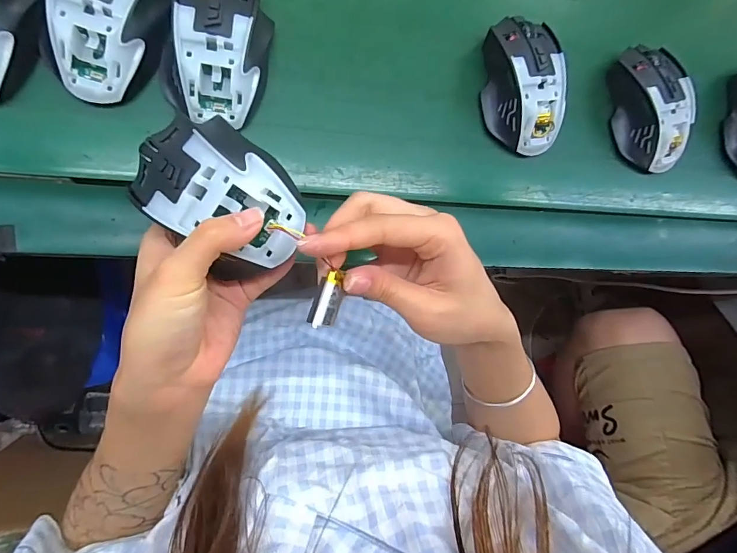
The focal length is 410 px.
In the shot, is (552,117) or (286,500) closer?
(286,500)

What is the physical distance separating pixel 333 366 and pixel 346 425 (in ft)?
0.18

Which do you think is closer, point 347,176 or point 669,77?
point 347,176

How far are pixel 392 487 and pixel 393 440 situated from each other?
4.9cm

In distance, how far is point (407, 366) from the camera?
45.1cm

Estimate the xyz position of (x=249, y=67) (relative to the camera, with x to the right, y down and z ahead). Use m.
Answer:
(-0.086, -0.151, 0.287)

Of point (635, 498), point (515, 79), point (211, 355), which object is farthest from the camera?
point (635, 498)

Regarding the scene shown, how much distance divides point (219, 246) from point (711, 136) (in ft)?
1.64

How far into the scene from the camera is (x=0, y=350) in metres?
0.38

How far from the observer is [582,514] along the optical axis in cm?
24.5

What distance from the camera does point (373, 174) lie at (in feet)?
1.12

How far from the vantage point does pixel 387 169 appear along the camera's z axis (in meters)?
0.34

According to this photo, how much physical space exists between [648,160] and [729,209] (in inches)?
4.94

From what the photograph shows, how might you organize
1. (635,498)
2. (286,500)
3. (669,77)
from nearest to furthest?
(286,500) → (669,77) → (635,498)

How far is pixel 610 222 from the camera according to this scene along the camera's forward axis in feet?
1.31

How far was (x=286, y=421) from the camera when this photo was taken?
38.6 centimetres

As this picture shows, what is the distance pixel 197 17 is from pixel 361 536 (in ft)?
1.14

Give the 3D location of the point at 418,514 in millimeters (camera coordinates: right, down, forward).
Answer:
(28, 138, 244)

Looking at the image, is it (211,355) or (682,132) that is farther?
(682,132)

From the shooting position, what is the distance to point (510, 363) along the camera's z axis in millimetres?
305

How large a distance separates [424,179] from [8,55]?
307 mm

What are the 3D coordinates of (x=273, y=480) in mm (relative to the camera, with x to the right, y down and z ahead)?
(-60, 127, 258)

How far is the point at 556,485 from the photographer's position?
0.27 metres
